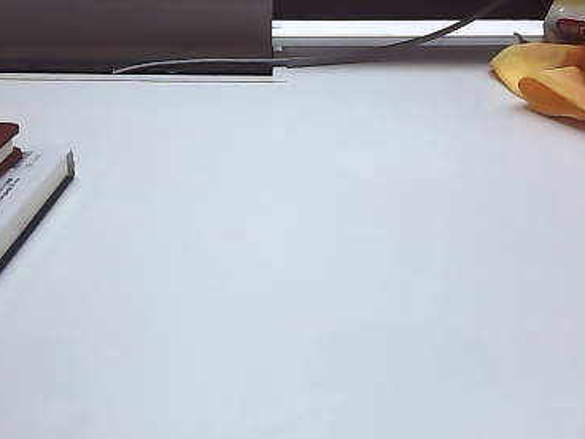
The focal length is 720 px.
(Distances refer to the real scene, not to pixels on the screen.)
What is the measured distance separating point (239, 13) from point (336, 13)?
0.112 metres

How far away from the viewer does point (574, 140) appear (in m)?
0.580

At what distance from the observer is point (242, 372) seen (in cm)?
33.4

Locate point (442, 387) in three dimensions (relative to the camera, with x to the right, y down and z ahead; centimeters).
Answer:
(6.8, 7.6, 33.2)

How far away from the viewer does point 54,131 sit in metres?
0.577

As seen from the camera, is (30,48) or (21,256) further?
(30,48)

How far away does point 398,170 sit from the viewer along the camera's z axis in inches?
20.74

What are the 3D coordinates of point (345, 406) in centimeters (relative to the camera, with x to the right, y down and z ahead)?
(2.3, 8.2, 31.8)

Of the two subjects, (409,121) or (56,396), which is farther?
(409,121)

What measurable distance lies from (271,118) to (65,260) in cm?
25.3

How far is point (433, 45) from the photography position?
0.805 metres

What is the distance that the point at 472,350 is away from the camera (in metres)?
0.355

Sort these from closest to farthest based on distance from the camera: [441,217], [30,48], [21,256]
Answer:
[21,256] < [441,217] < [30,48]

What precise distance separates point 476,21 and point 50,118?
1.579 feet

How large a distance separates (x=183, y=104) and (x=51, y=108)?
114mm

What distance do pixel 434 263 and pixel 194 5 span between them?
45.9 centimetres

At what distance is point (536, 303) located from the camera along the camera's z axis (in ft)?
1.279

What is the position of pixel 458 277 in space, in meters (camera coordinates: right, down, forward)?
(0.092, 0.032, 0.409)

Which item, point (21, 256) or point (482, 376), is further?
point (21, 256)

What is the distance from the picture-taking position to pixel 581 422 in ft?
1.037

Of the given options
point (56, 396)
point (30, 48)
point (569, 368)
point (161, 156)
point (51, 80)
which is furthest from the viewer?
point (30, 48)

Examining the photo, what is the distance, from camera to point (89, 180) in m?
0.501

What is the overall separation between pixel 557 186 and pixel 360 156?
0.139 meters
